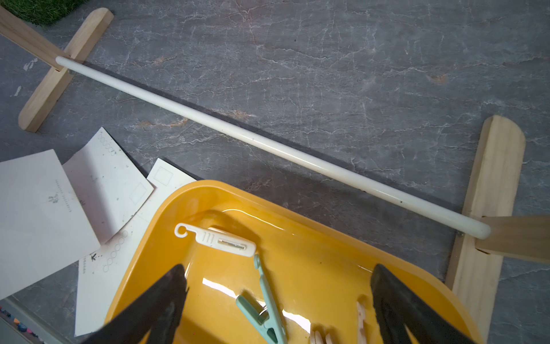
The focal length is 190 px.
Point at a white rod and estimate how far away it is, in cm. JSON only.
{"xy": [445, 216], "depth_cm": 16.8}
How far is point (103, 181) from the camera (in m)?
0.256
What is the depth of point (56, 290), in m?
0.231
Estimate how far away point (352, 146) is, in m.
0.219
